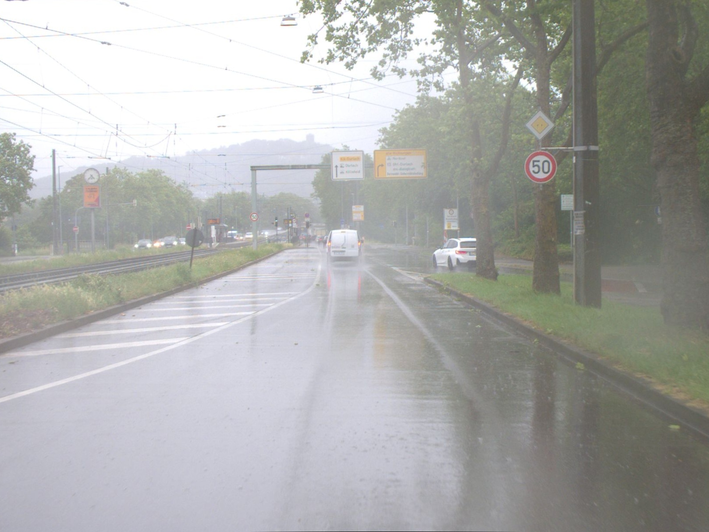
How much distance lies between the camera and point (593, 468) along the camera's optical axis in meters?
27.7

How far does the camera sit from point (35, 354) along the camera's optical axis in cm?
1844

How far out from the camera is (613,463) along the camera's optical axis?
90.9ft

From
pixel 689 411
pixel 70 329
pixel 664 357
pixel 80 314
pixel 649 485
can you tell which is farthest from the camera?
pixel 649 485

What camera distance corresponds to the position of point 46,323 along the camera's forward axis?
2208 centimetres

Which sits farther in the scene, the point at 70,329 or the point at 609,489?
the point at 609,489

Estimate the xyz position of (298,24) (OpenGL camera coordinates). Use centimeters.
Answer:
(-188, 809, -5120)

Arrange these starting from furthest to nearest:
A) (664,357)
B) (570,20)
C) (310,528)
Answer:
(570,20) → (664,357) → (310,528)

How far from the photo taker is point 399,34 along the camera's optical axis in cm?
3989

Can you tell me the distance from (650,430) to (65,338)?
37.3 ft

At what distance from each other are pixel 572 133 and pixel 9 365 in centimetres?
1344

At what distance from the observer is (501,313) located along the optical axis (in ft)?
94.2

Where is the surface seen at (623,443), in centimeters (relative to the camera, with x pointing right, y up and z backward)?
(496, -325, -2792)

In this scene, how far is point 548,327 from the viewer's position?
22.7m

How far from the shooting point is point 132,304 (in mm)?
29076

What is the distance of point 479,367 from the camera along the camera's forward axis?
92.4 feet

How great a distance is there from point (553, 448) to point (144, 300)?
906 cm

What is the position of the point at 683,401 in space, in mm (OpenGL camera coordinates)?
(2871, -1174, -13200)

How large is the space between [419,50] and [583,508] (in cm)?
1932

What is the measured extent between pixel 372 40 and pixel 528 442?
56.1ft

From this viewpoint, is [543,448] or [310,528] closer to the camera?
[310,528]

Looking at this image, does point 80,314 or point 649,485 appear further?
point 649,485

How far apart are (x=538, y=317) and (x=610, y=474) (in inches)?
186
